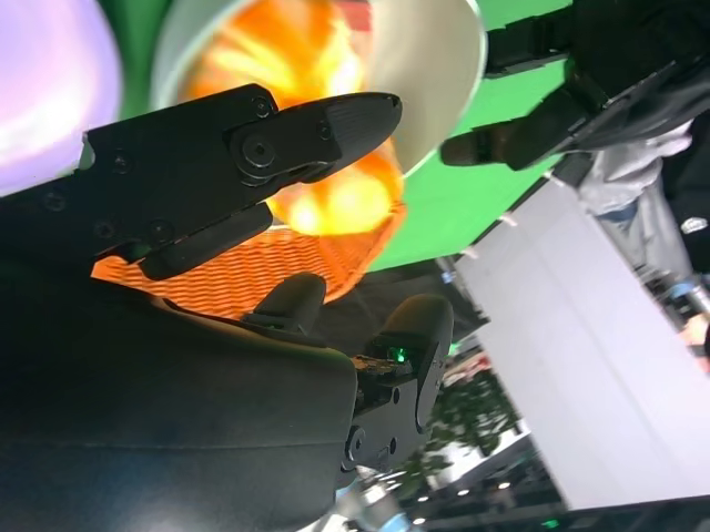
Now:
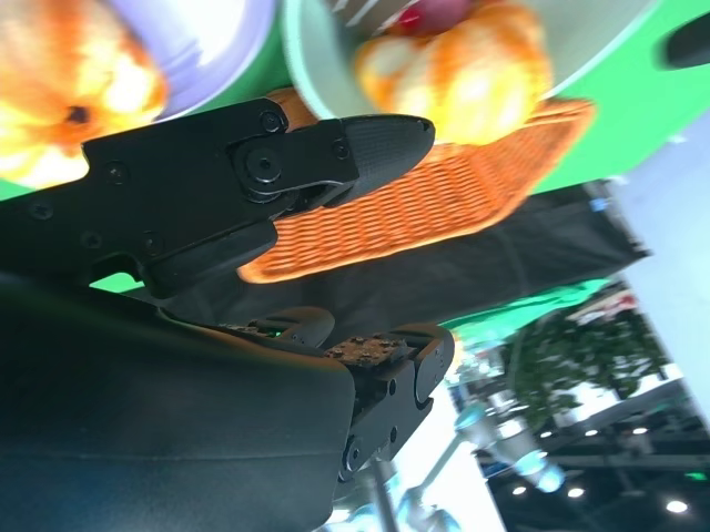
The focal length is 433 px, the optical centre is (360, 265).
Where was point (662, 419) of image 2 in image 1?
[522, 472]
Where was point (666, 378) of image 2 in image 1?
[520, 432]
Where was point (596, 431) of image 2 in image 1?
[467, 490]
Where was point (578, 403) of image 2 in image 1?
[448, 463]
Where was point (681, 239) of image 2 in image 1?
[521, 307]
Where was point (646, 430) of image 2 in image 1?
[509, 484]
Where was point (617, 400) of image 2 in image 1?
[482, 457]
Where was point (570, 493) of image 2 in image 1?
out of view
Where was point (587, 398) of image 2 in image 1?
[456, 457]
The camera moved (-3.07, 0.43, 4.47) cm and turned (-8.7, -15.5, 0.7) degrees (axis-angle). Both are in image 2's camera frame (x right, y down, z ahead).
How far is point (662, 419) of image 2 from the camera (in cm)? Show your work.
In image 1: (522, 472)
Lens distortion: small
With the camera's turn undone = (522, 472) rotated by (8.7, 15.5, -0.7) degrees = (661, 417)
Shift in y = 417 − 419 = -2 px, too small to triangulate
Estimated depth ≈ 469.0 cm
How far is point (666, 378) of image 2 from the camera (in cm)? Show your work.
In image 1: (520, 432)
Lens distortion: small
With the camera's turn undone = (520, 432) rotated by (8.7, 15.5, -0.7) degrees = (661, 376)
Shift in x = 661 − 666 = -5 px, too small to triangulate
Estimated depth ≈ 400.2 cm
